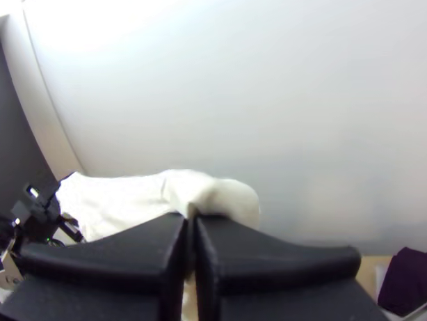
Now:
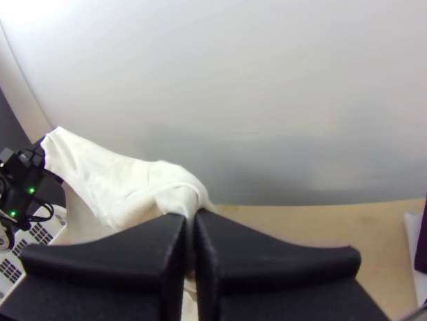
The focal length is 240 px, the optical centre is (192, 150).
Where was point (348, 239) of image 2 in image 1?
hidden
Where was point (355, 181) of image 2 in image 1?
[344, 236]
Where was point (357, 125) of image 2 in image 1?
[351, 199]
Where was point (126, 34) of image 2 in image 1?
[175, 98]
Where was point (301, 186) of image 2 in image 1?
[302, 237]
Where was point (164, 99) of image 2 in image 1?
[201, 158]
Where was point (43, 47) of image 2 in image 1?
[80, 80]
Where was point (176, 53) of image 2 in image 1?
[220, 126]
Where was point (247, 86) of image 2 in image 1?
[274, 163]
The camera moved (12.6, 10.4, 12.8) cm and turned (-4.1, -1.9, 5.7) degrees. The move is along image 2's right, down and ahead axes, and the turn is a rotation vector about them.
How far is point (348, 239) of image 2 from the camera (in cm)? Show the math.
Match in image 1: hidden, so can't triangulate
Depth by eye ≈ 32.8 cm
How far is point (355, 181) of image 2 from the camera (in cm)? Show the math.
Match in image 1: (344, 236)
Lens distortion: too large to triangulate
Depth by eye ≈ 47.9 cm
